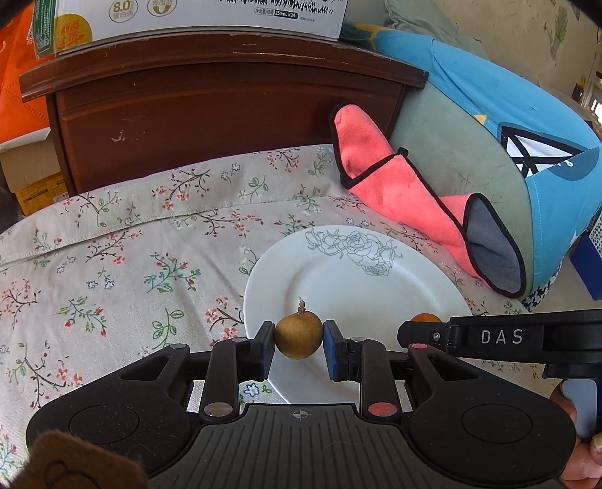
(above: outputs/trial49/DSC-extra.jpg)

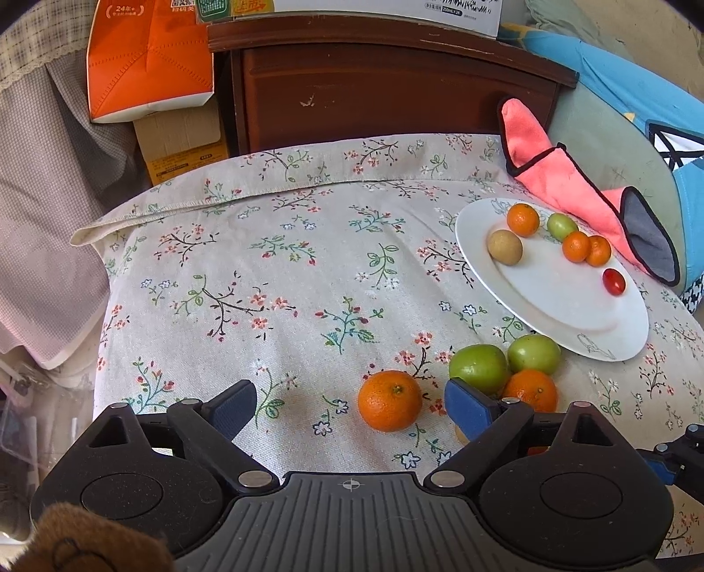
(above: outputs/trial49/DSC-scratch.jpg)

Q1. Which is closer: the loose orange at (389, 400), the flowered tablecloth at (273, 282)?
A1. loose orange

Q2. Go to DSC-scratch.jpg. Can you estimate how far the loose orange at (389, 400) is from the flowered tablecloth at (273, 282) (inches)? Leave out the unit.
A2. 4.8

